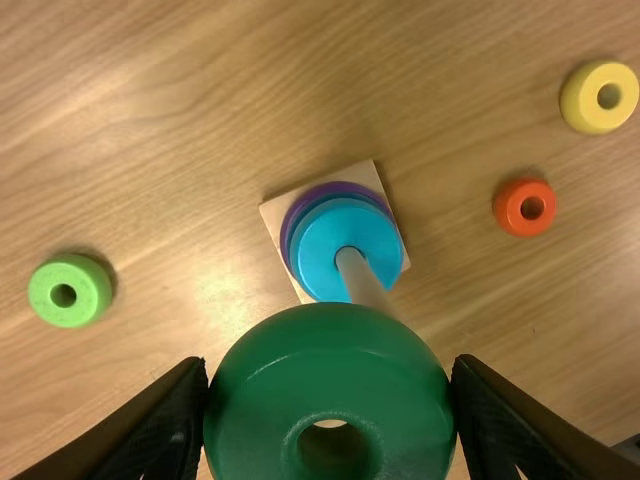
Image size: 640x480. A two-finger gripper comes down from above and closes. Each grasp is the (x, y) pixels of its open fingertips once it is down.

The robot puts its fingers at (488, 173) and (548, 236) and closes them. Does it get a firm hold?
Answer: Yes

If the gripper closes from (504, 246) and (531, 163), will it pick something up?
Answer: Yes

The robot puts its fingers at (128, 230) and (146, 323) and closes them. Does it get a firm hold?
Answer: No

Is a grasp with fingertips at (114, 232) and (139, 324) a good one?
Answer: No

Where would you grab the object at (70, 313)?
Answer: [[44, 244], [108, 327]]

